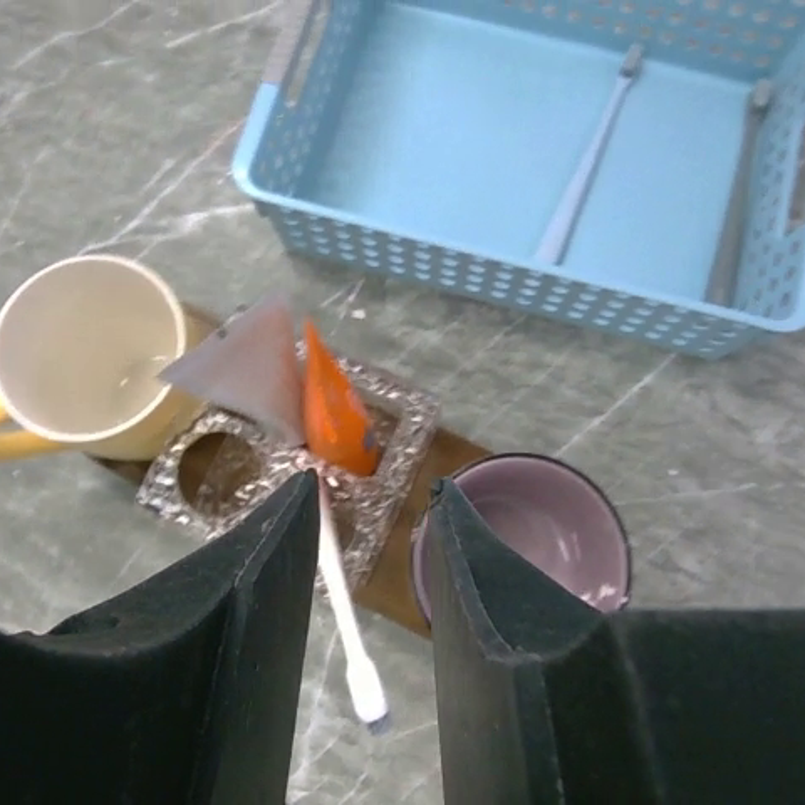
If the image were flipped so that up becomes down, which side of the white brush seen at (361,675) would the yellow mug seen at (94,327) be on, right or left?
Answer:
left
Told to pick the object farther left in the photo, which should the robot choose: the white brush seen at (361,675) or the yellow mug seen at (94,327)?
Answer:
the yellow mug
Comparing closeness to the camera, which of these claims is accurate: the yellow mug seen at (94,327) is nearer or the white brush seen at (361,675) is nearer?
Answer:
the white brush is nearer
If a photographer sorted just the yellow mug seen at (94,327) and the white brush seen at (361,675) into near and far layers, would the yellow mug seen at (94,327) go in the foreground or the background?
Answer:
the background
